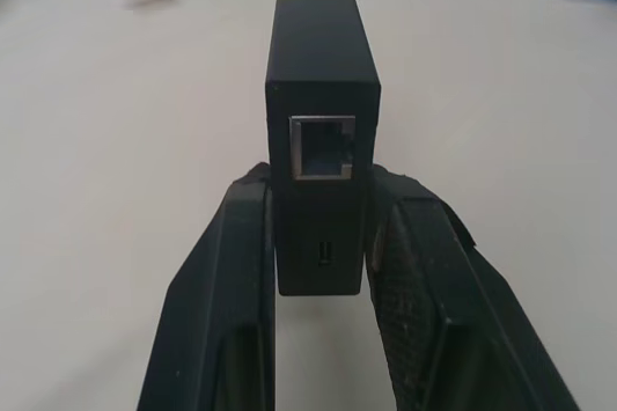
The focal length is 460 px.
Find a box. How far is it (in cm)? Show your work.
Location: (323, 94)
Endpoints: (269, 144), (373, 144)
Apparent size = 373 - 269 = 104 px
True size: about 1.9 cm
Depth = focal length * true size / apparent size = 460 * 1.9 / 104 = 8.4 cm
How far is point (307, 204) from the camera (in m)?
0.087
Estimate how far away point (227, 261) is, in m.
0.066
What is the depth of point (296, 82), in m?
0.078
